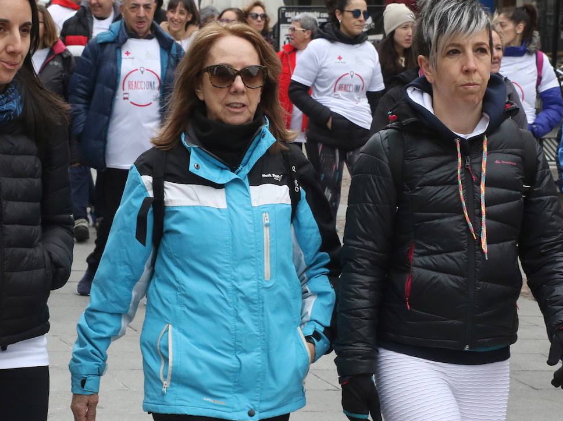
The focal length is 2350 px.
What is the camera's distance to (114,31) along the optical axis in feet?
53.1

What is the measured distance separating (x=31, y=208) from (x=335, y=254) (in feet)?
3.14

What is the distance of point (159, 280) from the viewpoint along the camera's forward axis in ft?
21.7

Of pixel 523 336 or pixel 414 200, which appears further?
pixel 523 336

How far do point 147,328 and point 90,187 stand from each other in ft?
49.2

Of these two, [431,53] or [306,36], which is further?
[306,36]

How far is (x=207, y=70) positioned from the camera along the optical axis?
677 cm

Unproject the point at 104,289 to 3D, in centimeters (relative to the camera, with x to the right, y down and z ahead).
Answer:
(-50, 22, 663)

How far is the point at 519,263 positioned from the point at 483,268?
0.82m

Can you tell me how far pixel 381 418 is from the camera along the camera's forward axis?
6764 mm

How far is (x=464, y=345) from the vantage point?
6.69 m

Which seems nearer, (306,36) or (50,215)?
(50,215)

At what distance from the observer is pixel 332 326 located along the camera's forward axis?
22.9 ft

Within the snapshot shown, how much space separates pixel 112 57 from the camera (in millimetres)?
16174

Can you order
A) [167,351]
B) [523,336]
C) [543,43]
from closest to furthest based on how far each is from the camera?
[167,351]
[523,336]
[543,43]

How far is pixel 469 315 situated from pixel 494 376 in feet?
1.07

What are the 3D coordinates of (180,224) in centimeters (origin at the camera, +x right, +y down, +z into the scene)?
(-28, 4, 651)

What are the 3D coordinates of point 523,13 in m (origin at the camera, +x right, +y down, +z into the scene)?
(1.76, -1.43, 17.15)

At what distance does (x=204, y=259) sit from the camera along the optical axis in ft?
21.2

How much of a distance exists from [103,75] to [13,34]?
962 cm

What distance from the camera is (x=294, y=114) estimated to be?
792 inches

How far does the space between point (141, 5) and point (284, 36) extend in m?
18.6

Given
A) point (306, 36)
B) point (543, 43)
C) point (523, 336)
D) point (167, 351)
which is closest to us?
point (167, 351)
